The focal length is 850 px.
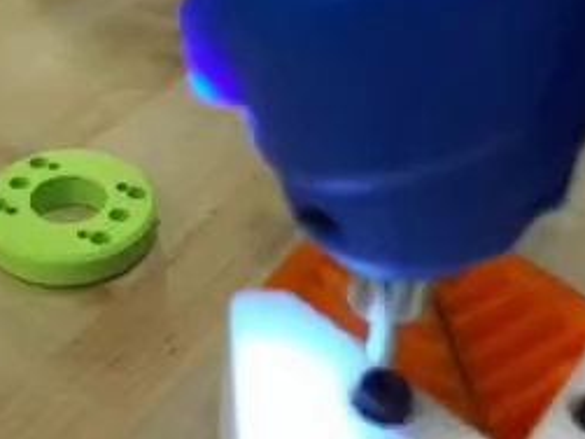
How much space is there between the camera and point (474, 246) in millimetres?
126

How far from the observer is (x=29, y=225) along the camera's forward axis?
394mm

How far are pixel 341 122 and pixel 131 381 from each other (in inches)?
10.69

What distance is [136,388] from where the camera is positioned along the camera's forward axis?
1.163 feet

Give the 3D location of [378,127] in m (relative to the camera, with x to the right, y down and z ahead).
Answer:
(0.011, -0.012, 0.108)

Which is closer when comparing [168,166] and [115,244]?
[115,244]

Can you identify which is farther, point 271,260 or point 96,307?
point 271,260

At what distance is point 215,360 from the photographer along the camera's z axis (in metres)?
0.373

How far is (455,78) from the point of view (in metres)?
0.103

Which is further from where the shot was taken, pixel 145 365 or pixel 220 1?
pixel 145 365

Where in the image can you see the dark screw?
[378, 398]

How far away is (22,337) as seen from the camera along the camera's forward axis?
0.367 m

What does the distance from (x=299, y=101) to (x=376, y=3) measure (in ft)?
0.058

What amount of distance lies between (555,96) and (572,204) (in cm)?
40.6

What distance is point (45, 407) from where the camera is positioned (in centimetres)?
34.0

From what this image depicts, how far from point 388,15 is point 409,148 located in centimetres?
1.9

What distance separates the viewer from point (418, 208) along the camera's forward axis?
0.385ft

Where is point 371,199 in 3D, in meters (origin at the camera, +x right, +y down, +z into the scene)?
(0.010, -0.003, 0.116)
